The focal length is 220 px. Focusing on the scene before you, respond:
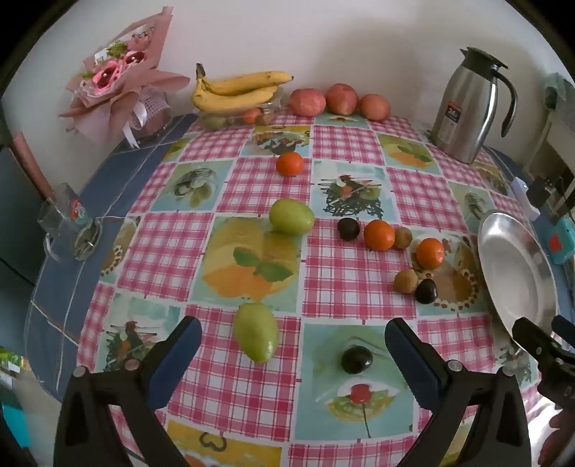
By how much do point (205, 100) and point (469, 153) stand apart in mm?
554

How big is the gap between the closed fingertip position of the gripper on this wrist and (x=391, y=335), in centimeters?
6.2

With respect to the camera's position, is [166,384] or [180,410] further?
[180,410]

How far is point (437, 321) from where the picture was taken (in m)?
0.190

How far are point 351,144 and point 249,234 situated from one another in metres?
0.241

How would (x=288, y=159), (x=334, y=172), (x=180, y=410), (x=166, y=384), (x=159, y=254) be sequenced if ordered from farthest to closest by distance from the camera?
(x=334, y=172), (x=288, y=159), (x=159, y=254), (x=180, y=410), (x=166, y=384)

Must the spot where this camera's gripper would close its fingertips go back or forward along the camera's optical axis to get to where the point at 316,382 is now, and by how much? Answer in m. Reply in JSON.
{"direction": "forward", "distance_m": 0.038}

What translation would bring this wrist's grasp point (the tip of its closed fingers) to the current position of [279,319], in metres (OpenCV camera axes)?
(-0.011, 0.027, 0.070)

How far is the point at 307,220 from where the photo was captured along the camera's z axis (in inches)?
8.97

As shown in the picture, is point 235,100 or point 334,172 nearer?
point 334,172

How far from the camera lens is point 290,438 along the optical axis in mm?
139

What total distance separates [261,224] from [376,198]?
0.156 metres

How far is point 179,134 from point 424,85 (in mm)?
599

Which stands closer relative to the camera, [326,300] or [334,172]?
[326,300]

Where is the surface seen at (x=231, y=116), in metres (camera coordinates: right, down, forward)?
(-0.119, -0.275, 0.370)

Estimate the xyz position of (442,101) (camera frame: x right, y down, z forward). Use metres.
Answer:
(0.317, -0.319, 0.296)

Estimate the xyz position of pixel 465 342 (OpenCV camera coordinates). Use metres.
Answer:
(0.193, 0.099, 0.172)

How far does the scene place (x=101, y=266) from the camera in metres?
0.234

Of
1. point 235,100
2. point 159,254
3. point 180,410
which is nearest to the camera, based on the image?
point 180,410

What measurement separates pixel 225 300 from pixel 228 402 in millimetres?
100

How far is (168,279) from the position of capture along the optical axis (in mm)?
223

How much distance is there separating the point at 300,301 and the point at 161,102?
19.13 inches

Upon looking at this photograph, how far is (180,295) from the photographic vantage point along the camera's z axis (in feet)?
0.701

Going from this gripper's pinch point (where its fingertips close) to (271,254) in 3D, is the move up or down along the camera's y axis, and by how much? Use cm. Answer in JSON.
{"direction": "up", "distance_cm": 3.4}

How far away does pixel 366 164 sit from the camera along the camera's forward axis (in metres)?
0.315

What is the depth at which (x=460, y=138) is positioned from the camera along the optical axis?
305mm

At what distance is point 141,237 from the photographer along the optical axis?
0.839 feet
